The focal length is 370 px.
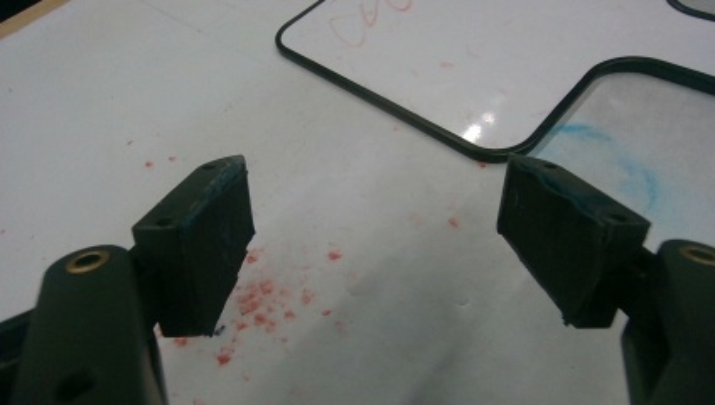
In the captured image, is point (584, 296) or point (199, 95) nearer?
point (584, 296)

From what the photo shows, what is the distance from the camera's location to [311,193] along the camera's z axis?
0.153 metres

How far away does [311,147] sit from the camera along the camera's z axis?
16.7 cm

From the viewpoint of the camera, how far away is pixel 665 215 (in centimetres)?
12.3

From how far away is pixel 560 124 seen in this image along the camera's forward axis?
15.0 cm

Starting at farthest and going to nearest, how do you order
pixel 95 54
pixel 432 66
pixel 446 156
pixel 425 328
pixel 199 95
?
pixel 95 54, pixel 199 95, pixel 432 66, pixel 446 156, pixel 425 328

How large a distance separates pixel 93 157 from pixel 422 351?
189mm

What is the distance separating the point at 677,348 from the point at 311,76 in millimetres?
180

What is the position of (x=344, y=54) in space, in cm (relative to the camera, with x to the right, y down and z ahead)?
(-0.7, -7.9, 19.5)

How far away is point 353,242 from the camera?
0.453 ft

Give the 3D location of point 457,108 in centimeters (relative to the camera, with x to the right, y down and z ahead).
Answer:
(4.4, -4.1, 16.0)

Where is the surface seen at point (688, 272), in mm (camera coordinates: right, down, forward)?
(57, 12, 63)

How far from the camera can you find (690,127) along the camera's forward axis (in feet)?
0.458

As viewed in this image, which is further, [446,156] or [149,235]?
[446,156]

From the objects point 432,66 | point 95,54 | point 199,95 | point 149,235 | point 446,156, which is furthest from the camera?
point 95,54

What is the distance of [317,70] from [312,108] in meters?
0.025

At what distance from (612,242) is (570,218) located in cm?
1.1

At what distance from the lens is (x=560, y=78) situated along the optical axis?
0.522 feet

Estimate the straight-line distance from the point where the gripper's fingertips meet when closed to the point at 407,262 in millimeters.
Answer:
37

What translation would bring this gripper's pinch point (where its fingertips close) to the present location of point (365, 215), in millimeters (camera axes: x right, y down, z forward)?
(-2, 9, 36)

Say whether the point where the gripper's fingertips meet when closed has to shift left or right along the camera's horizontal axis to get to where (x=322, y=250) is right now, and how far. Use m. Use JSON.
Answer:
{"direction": "left", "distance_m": 0.018}

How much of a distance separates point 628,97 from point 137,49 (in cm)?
28.1

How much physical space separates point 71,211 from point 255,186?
92 millimetres

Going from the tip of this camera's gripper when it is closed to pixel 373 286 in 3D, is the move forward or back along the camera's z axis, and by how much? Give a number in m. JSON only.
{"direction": "forward", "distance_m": 0.020}

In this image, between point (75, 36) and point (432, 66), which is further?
point (75, 36)

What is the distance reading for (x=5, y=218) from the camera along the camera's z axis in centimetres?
17.6

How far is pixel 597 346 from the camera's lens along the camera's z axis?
0.106 meters
